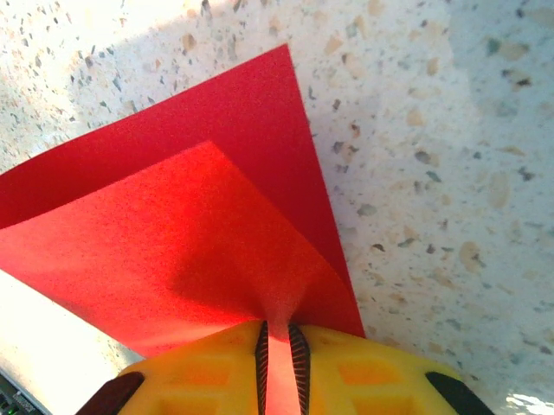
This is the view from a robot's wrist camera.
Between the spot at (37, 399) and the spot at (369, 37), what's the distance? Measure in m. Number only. 0.48
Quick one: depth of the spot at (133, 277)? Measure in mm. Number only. 104
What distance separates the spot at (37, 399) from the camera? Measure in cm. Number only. 37
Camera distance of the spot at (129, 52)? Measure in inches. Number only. 3
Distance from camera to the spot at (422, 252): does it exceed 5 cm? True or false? true
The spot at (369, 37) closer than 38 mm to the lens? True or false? false
